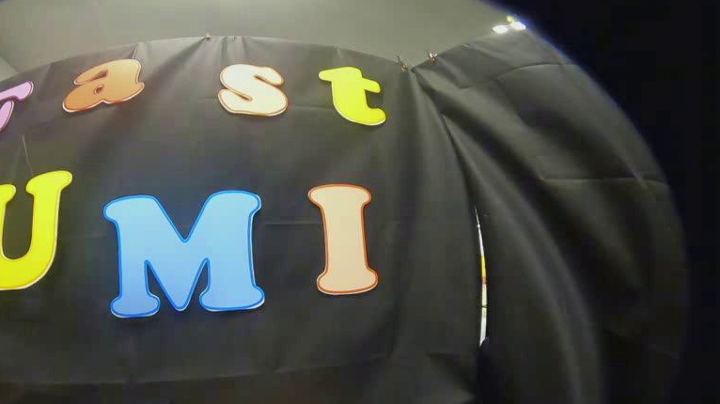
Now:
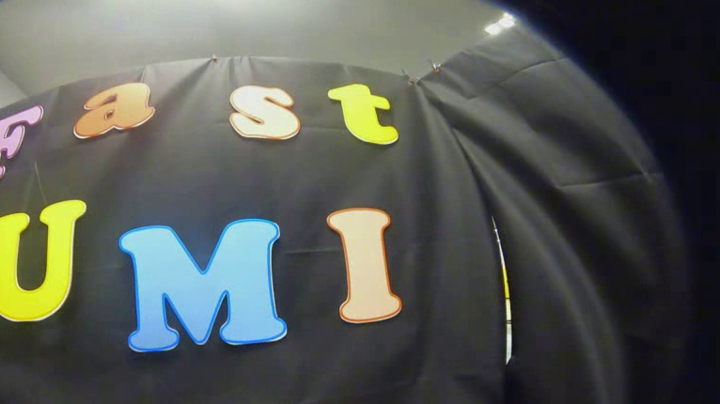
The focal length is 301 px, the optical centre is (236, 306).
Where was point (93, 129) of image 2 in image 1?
[82, 103]
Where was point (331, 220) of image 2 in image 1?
[312, 194]
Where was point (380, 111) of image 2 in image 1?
[369, 93]
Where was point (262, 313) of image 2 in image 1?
[241, 281]
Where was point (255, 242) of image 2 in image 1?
[236, 213]
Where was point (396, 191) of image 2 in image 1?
[379, 170]
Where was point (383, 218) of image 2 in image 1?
[365, 195]
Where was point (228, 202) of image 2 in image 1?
[212, 174]
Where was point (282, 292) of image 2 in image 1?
[261, 262]
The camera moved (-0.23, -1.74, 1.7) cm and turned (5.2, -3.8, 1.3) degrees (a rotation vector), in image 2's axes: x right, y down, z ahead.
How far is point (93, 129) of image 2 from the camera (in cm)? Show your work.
Match in image 1: (82, 103)
Lens distortion: too large to triangulate
Estimated depth ≈ 60.0 cm
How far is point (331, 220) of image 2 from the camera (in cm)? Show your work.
Match in image 1: (312, 194)
Lens distortion: too large to triangulate
Estimated depth ≈ 63.9 cm
